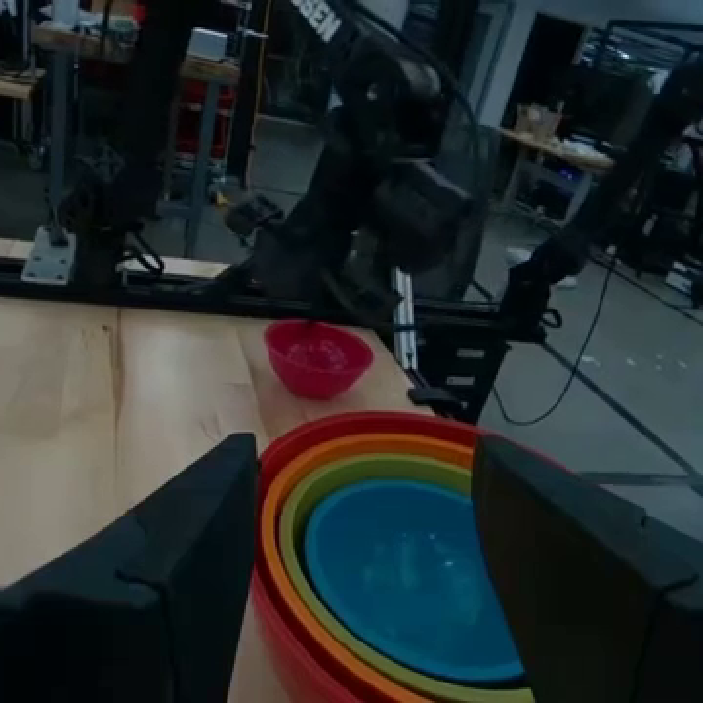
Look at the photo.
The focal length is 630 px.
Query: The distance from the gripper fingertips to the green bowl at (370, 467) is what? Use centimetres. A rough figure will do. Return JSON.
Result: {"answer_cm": 31}
